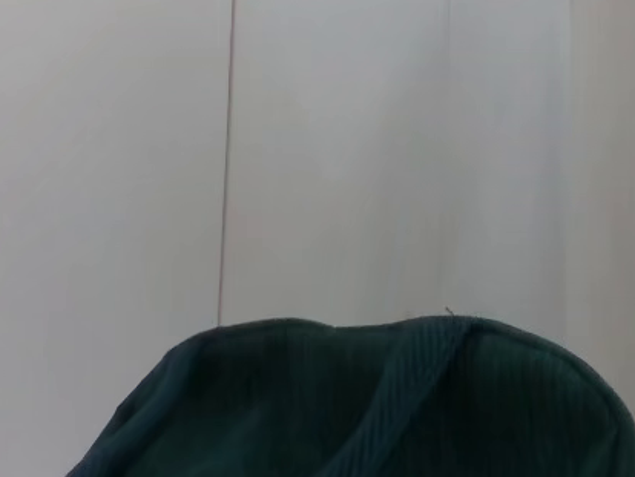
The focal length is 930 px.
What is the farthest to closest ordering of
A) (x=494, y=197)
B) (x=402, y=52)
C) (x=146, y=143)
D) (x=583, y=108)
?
(x=583, y=108)
(x=494, y=197)
(x=402, y=52)
(x=146, y=143)

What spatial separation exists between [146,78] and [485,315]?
21.85 inches

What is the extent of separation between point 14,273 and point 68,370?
0.071 meters

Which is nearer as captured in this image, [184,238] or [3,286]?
[3,286]

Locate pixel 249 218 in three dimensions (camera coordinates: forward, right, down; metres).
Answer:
(0.726, -0.053, -0.016)

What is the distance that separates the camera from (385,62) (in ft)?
2.989

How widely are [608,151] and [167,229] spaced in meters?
0.978

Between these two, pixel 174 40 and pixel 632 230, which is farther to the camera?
pixel 632 230

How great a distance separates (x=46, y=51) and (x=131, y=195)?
0.106 metres

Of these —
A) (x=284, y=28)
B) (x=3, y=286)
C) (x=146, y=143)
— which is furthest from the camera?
(x=284, y=28)

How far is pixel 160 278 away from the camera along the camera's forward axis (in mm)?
643

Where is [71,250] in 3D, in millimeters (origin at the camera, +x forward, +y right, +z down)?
(581, -153, 8)

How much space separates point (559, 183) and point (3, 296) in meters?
0.902

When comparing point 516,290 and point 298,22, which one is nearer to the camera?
point 298,22

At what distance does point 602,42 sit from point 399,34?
625 millimetres

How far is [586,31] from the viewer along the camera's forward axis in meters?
1.390

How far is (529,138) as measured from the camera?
1.196m

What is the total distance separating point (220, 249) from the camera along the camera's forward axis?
2.280 ft

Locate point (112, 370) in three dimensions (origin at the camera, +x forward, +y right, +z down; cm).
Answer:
(60.2, -13.3, 8.6)

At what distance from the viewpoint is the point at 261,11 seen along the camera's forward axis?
75.6cm

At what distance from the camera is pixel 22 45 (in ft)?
1.847

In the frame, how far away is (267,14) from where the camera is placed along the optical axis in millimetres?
762

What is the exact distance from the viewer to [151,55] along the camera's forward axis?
0.651 metres
